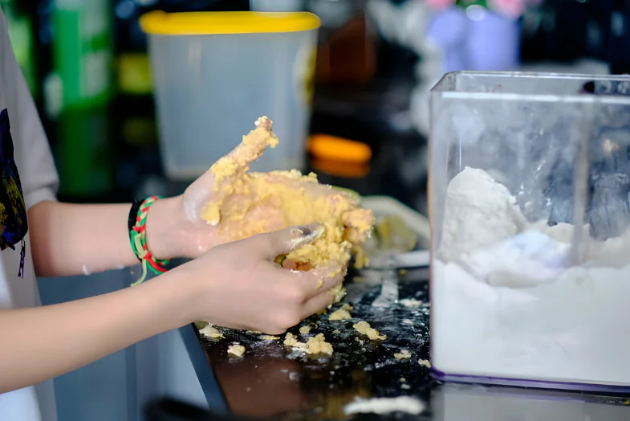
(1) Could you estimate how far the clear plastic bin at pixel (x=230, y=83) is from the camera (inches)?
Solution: It's about 52.9 in away.
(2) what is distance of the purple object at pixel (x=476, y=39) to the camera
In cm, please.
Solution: It's 140.8 cm away.
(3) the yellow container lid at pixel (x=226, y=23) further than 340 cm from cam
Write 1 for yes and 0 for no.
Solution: 0
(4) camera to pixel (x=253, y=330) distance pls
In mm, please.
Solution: Its depth is about 899 mm.
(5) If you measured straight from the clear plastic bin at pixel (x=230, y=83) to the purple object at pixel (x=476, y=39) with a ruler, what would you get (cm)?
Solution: It's about 32.9 cm.
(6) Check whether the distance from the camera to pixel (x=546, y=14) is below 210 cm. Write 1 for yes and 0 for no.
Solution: 1
